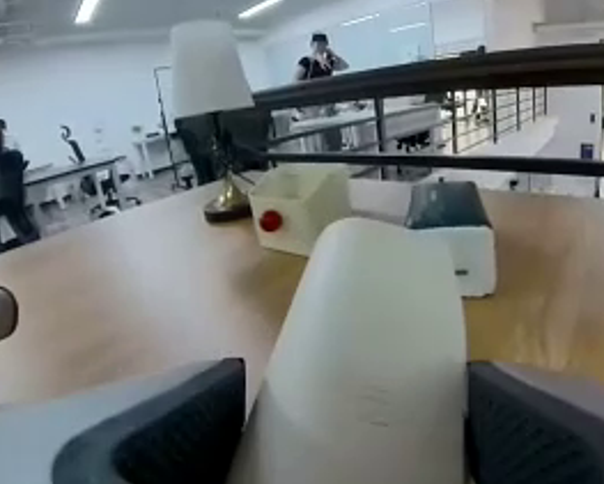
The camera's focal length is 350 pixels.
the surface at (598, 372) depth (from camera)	19.0 cm
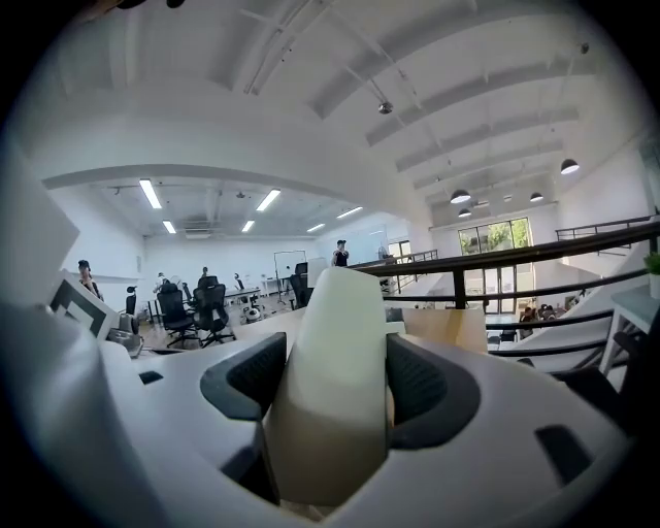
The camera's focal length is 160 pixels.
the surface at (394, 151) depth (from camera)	317.8 cm
